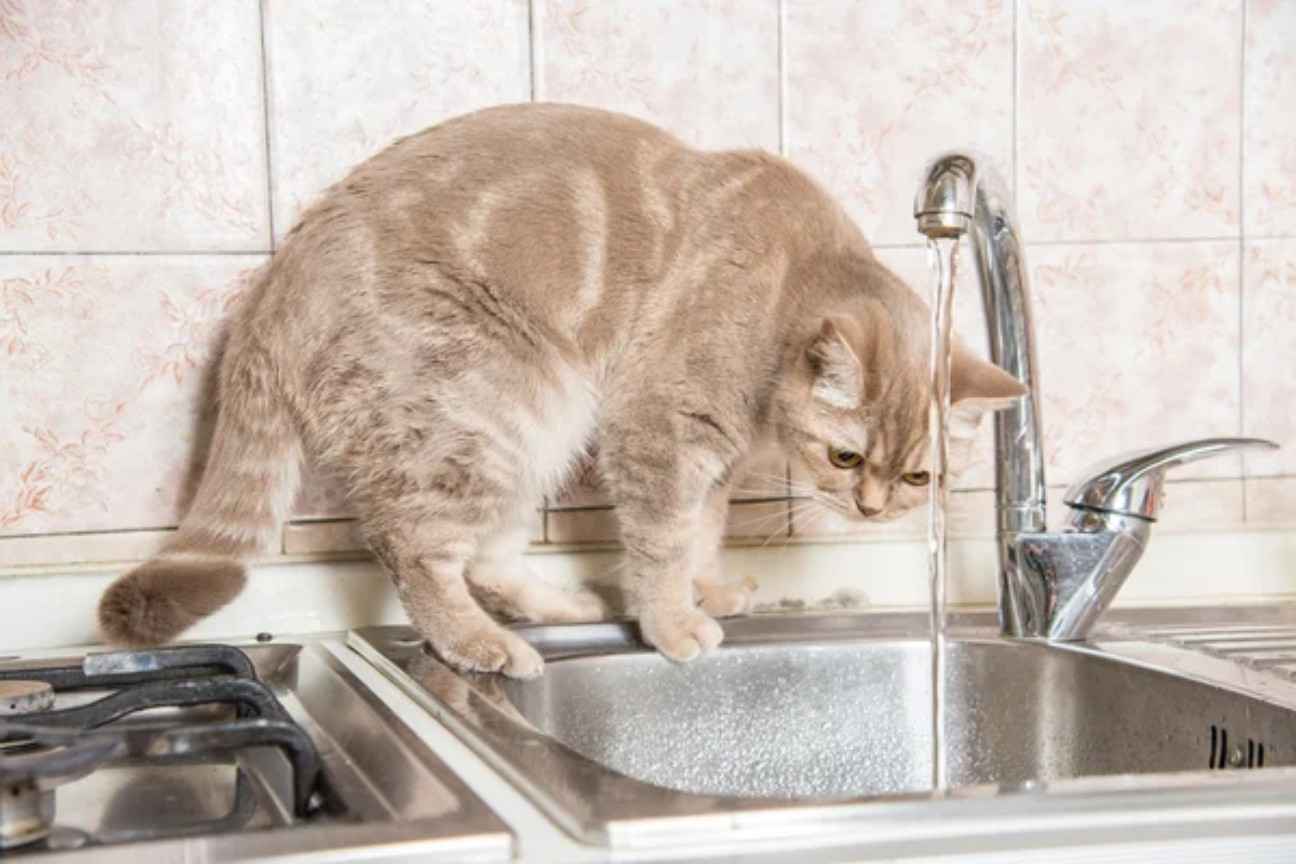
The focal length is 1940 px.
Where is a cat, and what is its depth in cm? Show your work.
Pixel: (554, 363)
Opposite edges: (106, 590), (923, 305)
Span in pixels = √((923 - 106)² + (590 - 305)²) = 865 px
True span ≈ 46.1 cm
Distance = focal length · true span / span in pixels = 1940 · 46.1 / 865 = 103.4 cm
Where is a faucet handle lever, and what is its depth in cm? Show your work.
Pixel: (1145, 476)
Opposite edges: (1068, 504), (1271, 441)
Span in pixels = √((1271 - 1068)² + (504 - 441)²) = 213 px
True span ≈ 11.0 cm
Distance = focal length · true span / span in pixels = 1940 · 11.0 / 213 = 100.2 cm
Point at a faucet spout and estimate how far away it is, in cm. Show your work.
Pixel: (1104, 491)
Opposite edges: (957, 154), (1096, 621)
Span in pixels = √((1096 - 957)² + (621 - 154)²) = 487 px
True span ≈ 25.2 cm
Distance = focal length · true span / span in pixels = 1940 · 25.2 / 487 = 100.4 cm
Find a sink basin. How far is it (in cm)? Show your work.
Pixel: (893, 718)
Opposite edges: (510, 698), (1294, 724)
Span in pixels = √((1294 - 510)² + (724 - 698)²) = 784 px
True span ≈ 40.2 cm
Distance = focal length · true span / span in pixels = 1940 · 40.2 / 784 = 99.5 cm
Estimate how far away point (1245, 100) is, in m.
1.179
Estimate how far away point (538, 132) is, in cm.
104.3
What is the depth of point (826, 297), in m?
1.059
